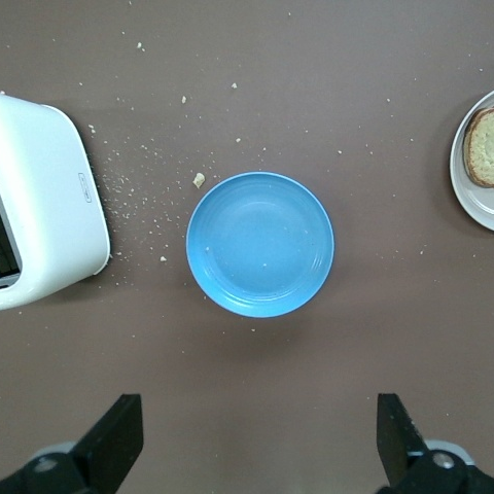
<question>If the gripper moves 0.5 m in the direction it points, is it still short of the blue plate at (260, 243), or not? Reply YES or NO.</question>
<answer>NO</answer>
<question>Alignment to the blue plate at (260, 243), two components please: lateral and vertical. Give it in metres. A rough figure will do.</question>
<answer>0.03 left, 0.04 up</answer>
